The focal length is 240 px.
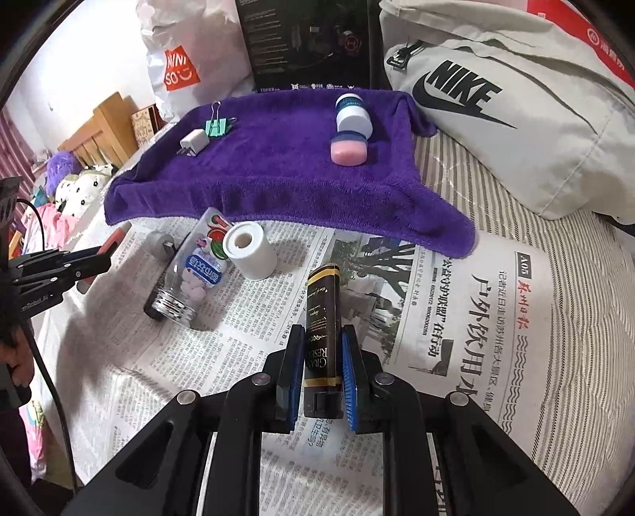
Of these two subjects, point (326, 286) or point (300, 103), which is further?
point (300, 103)

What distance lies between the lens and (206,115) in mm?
305

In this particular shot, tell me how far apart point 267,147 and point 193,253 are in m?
0.166

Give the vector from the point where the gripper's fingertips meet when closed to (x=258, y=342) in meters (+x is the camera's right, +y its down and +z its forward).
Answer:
(-0.041, 0.008, 0.014)

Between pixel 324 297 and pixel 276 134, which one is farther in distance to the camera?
pixel 276 134

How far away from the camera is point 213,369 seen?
135 mm

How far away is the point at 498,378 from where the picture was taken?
0.111 m

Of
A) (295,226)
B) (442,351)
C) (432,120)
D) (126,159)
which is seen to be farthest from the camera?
(126,159)

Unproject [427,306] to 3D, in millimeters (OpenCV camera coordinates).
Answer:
(66, 23, 142)

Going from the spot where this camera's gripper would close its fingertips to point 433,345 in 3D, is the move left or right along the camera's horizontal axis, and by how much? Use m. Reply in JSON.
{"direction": "right", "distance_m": 0.065}

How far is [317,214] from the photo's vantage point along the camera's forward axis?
6.89 inches

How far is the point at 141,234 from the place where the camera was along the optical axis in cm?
21.2

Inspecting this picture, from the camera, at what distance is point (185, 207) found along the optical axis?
0.198 m

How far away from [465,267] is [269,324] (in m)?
0.138

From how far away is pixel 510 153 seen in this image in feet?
0.524

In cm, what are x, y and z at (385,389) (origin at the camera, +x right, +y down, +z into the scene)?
(2.1, 4.0, 7.3)

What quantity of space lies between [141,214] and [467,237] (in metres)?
0.325

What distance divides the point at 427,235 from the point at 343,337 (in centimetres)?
9.5

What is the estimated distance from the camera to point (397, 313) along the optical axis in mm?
144

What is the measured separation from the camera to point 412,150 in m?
0.175

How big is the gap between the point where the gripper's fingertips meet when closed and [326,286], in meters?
0.029

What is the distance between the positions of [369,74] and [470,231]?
300 millimetres

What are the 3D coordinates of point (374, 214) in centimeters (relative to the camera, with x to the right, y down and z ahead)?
(3.5, -3.8, 16.0)

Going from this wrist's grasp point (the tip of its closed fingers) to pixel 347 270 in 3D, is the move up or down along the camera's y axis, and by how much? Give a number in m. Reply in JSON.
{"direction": "up", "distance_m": 0.036}

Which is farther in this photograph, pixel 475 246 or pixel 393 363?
pixel 475 246

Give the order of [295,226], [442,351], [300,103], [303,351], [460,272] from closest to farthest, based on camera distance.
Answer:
[303,351] → [442,351] → [460,272] → [295,226] → [300,103]

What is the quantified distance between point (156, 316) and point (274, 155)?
0.631ft
